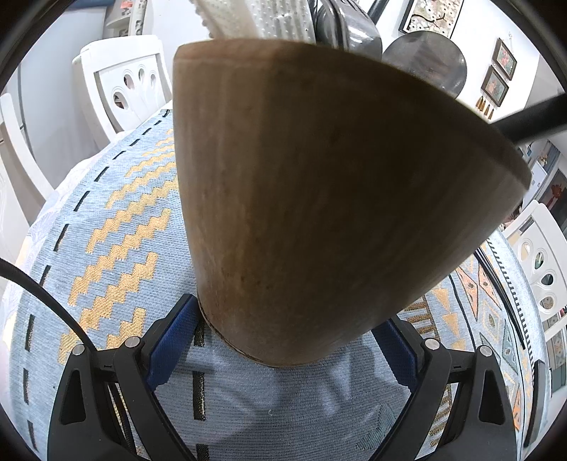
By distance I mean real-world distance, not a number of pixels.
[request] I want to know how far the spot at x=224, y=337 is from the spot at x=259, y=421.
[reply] 4.8 cm
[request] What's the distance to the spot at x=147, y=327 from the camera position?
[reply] 9.4 cm
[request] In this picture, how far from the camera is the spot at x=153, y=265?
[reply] 12.0 cm
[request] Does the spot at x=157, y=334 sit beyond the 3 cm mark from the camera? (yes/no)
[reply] yes
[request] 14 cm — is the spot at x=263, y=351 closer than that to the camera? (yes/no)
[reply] yes
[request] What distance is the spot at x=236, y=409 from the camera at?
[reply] 7.9 cm
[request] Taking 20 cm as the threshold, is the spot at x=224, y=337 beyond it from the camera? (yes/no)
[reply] no
